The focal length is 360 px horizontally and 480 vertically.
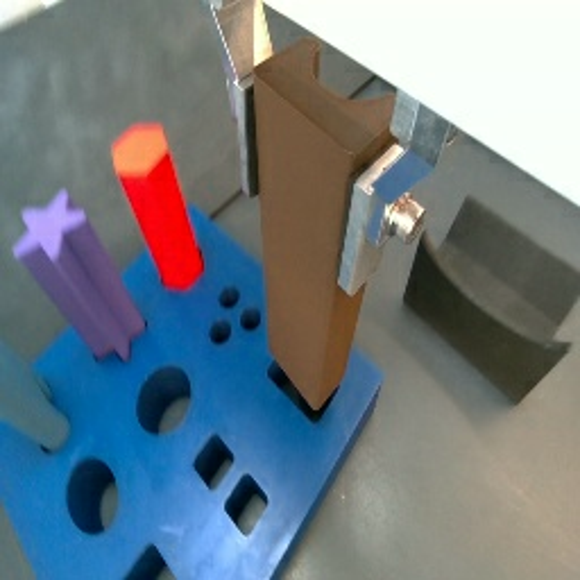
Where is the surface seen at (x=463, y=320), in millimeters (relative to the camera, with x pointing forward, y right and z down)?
(306, 156, 18)

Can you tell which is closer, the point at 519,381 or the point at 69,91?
the point at 519,381

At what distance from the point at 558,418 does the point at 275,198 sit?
0.976 feet

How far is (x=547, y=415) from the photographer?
299mm

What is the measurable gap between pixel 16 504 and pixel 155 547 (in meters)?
0.102

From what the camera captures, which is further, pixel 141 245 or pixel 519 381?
pixel 141 245

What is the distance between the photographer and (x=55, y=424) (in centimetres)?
25.2

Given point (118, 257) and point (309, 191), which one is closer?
point (309, 191)

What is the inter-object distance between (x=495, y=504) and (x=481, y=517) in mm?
14

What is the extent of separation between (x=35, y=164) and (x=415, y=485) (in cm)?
40.2

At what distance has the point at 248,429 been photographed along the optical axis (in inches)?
10.18

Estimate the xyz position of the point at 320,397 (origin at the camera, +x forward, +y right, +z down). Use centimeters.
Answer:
(22.0, 2.3, 4.9)

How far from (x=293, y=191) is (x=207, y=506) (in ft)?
0.579

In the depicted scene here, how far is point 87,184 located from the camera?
354 millimetres

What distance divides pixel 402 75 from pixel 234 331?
0.768ft

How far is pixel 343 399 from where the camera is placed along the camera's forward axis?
264 mm

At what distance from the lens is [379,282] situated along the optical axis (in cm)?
36.9

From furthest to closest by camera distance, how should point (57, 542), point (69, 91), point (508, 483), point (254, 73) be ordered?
point (69, 91), point (508, 483), point (57, 542), point (254, 73)

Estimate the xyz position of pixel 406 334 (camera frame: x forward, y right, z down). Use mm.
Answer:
(341, 119, 30)

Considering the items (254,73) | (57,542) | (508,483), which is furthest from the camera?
(508,483)

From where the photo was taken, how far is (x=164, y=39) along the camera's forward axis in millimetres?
381

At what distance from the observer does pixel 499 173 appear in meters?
0.428

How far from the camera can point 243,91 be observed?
0.129 metres
